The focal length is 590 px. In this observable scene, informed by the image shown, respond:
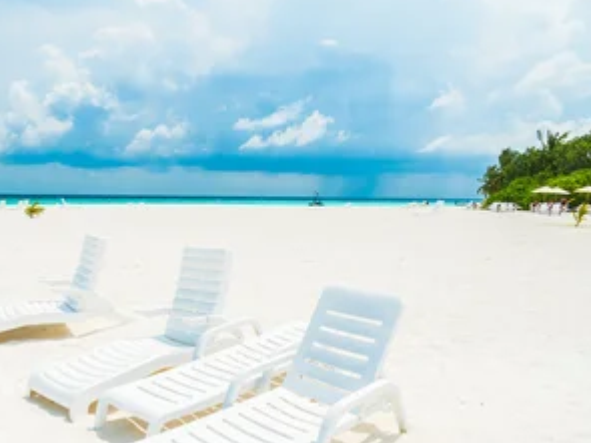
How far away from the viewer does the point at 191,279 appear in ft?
18.7

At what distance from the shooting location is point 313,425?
350cm

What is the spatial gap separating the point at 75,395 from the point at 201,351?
111 centimetres

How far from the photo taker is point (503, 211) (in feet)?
142

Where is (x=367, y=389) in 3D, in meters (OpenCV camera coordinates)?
(0.44, 1.04, 3.55)

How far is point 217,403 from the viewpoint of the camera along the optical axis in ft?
13.0

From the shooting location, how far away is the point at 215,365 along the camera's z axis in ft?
14.5

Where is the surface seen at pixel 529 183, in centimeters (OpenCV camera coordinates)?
(1944, -301, 5129)

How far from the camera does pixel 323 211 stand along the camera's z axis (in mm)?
45125

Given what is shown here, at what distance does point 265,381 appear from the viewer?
14.0ft

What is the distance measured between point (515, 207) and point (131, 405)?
47364 mm

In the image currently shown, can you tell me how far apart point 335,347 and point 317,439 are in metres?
1.00

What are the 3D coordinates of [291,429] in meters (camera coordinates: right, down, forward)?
(-0.03, 1.24, 3.40)

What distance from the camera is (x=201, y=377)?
4.23m

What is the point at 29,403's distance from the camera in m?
4.35
